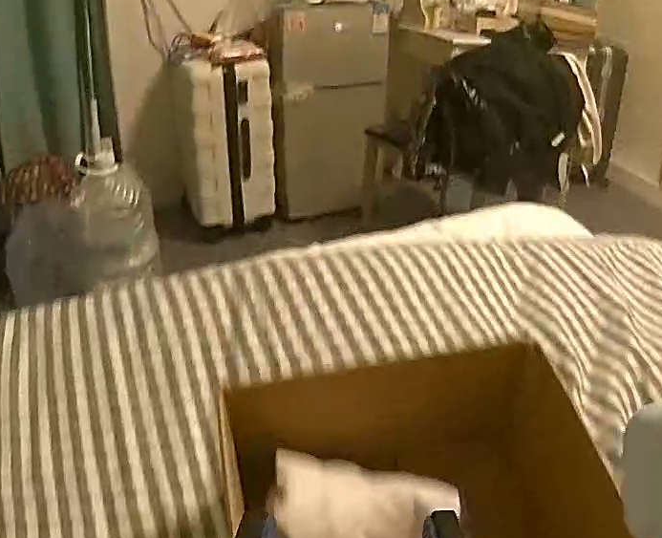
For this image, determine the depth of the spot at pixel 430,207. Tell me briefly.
I'd estimate 2.08 meters.
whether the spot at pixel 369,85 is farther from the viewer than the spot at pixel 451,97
yes
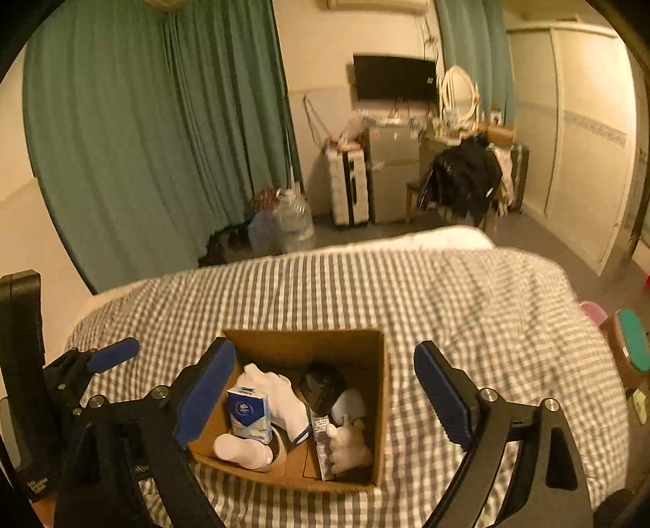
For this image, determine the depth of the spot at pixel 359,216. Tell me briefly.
I'd estimate 1.95 meters.
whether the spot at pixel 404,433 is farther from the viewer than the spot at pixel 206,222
no
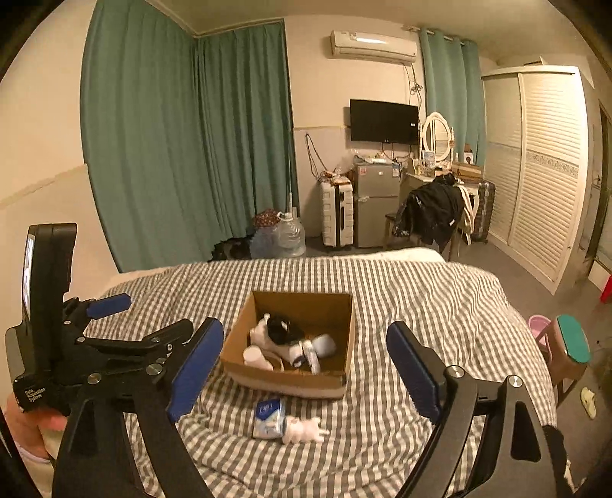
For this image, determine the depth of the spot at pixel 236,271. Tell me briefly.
I'd estimate 0.72 meters.
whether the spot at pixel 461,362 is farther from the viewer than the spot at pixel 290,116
no
